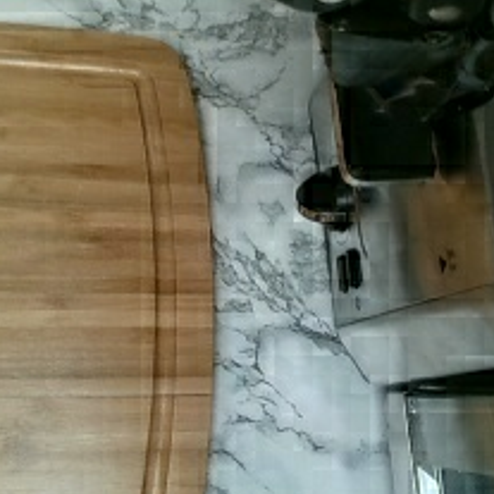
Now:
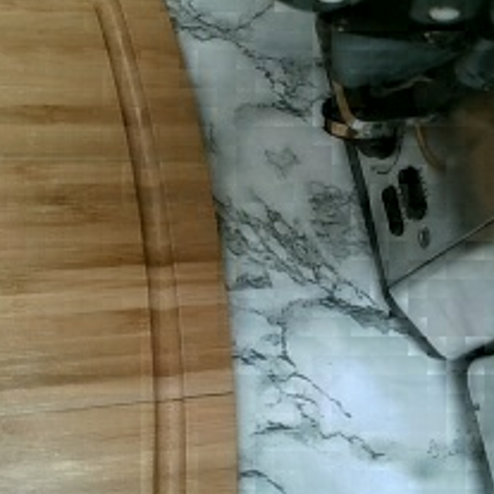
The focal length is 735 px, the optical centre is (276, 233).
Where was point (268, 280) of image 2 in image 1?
[250, 306]
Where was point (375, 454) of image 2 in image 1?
[317, 446]
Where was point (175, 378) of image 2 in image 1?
[169, 380]
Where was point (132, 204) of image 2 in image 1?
[149, 245]
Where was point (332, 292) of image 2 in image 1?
[299, 319]
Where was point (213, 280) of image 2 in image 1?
[204, 309]
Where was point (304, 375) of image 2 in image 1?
[269, 382]
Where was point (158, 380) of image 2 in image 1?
[157, 381]
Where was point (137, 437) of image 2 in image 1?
[137, 421]
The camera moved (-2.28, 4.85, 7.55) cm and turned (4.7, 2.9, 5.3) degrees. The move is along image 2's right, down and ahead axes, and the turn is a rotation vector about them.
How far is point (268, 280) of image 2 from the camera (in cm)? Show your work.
Match in image 1: (250, 306)
Lens distortion: small
Corrected for the turn = (250, 306) rotated by (-4.7, -2.9, -5.3) degrees = (222, 372)
Parallax in y = 372 - 280 = 92 px
Pixels from centre = 372 - 233 = 139 px
Depth = (focal length · move down - pixels from centre · move ahead) / parallax = (735 · 4.85 - 139 · 7.55) / 92 = (3564.75 - 1049.45) / 92 = 2515.3 / 92 = 27.3 cm
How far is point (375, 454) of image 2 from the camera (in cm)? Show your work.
Match in image 1: (317, 446)
Lens distortion: small
Corrected for the turn = (317, 446) rotated by (-4.7, -2.9, -5.3) degrees = (303, 509)
Parallax in x = 303 - 375 = -72 px
Pixels from centre = 303 - 276 = 27 px
Depth = (focal length · move right - pixels from centre · move ahead) / parallax = (735 · (-2.28) - 27 · 7.55) / (-72) = (-1675.8 - 203.85) / (-72) = -1879.65 / (-72) = 26.1 cm
